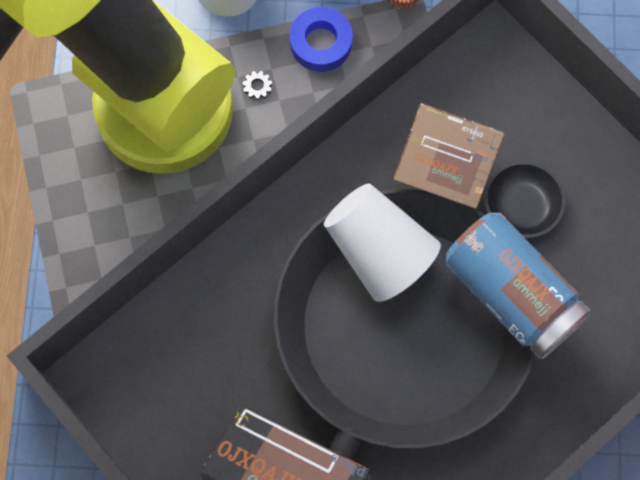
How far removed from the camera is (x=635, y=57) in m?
1.359

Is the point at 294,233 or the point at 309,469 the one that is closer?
the point at 309,469

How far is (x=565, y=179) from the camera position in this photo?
1.319 metres

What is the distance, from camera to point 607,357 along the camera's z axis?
1.268 meters

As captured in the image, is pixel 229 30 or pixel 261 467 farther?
pixel 229 30

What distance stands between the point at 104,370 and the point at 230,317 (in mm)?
126

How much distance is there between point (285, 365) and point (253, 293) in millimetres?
95

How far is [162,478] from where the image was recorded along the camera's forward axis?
1.237 m

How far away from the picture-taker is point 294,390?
1260 mm

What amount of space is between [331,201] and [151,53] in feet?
0.892

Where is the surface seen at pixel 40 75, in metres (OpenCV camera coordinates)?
(-0.414, -0.243, 2.029)

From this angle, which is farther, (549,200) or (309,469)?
(549,200)

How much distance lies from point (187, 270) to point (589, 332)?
380 millimetres

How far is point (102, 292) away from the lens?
1.213 metres

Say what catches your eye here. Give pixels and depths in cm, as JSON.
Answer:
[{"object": "box", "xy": [448, 156], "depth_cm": 123.7}, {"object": "pan", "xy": [397, 344], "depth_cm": 126.8}]

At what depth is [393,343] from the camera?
1268 mm

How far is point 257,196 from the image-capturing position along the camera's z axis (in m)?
1.314

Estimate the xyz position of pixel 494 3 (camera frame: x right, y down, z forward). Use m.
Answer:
(0.175, -0.237, 1.373)
